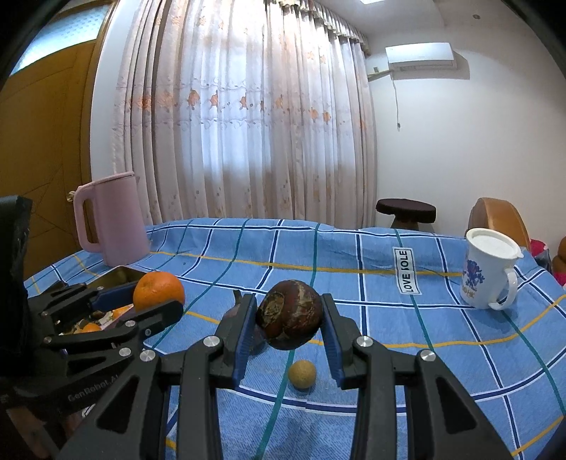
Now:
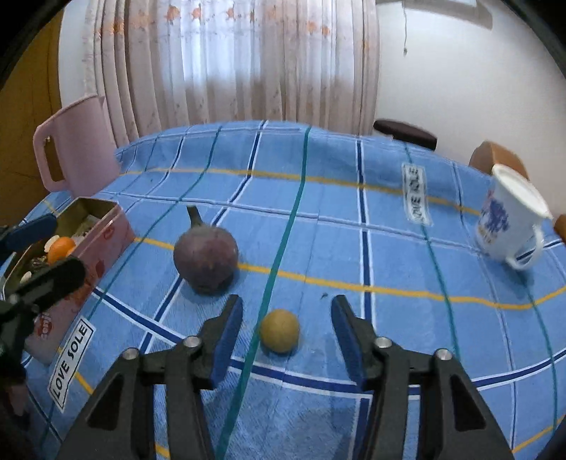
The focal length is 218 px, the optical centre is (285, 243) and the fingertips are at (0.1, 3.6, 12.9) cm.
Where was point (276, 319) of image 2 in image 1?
[299, 366]
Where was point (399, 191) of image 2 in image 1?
[392, 271]
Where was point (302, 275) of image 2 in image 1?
[317, 340]
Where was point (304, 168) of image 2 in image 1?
[315, 260]
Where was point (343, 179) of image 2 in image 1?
[346, 268]
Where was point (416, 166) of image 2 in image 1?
[405, 248]
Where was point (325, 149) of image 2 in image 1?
[331, 243]
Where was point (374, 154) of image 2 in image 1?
[370, 244]
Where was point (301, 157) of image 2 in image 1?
[312, 251]
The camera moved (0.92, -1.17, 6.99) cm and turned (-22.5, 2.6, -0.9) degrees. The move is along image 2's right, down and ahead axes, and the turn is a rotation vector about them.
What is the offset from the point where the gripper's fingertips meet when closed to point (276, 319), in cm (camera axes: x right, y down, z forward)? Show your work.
Match in image 1: (299, 366)
Lens distortion: too large to triangulate
Depth: about 12.5 cm
Right of the camera: about -0.5 cm
Down from the camera: about 4.6 cm
Offset = (right, down, depth) - fingertips = (-0.5, 4.6, 12.5) - (0.1, 3.6, 12.9) = (-0.6, 1.0, -0.4) cm
If I closed now, would that point be between the fingertips? yes
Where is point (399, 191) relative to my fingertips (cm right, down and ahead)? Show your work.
Match in image 1: (392, 271)
Lens distortion: too large to triangulate
Depth: about 25.3 cm
Right of the camera: about 15.1 cm
Down from the camera: about -6.9 cm
Offset = (right, down, depth) - fingertips = (15.1, -6.9, 25.3) - (0.1, 3.6, 12.9) = (15.0, -10.5, 12.4) cm
If I closed now, would that point be between the fingertips? no
